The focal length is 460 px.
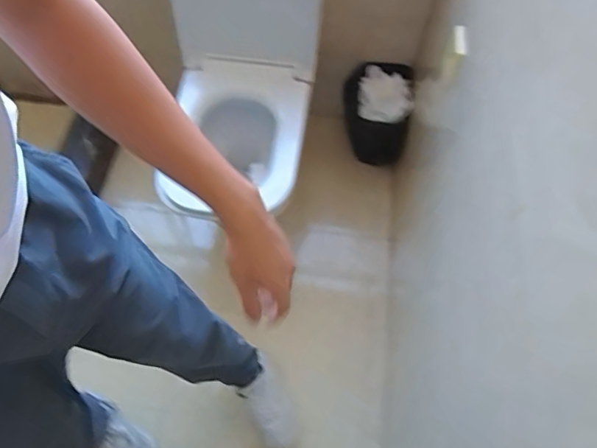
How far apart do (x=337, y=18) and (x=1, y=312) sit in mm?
1357

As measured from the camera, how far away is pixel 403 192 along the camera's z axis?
1.556m

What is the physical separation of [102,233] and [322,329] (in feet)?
2.895

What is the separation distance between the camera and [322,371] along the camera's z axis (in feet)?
4.330

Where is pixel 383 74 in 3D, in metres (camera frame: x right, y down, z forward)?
(0.290, -0.506, 1.558)

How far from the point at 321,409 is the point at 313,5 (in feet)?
3.561

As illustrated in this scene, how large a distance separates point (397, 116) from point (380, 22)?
294 mm

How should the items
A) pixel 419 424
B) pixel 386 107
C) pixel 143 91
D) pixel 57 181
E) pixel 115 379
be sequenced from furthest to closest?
1. pixel 386 107
2. pixel 115 379
3. pixel 419 424
4. pixel 57 181
5. pixel 143 91

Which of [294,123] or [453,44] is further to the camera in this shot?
[294,123]

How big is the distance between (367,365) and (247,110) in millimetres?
787

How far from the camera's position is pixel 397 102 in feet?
4.958

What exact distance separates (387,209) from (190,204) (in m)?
0.745

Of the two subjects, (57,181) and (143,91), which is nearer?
(143,91)

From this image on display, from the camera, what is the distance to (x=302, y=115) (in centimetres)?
130.0

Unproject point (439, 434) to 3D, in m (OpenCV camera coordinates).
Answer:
(0.336, 0.502, 1.098)

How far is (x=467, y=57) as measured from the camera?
3.033ft

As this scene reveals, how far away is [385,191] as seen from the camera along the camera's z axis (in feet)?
5.244

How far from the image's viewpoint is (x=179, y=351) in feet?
2.641

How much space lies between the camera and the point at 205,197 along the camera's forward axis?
1.423 feet

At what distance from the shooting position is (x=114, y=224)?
2.074ft

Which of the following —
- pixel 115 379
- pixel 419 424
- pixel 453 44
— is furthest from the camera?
pixel 115 379

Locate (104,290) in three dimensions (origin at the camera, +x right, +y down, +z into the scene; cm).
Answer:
(-25.1, 8.6, 59.5)

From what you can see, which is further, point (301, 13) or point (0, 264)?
point (301, 13)
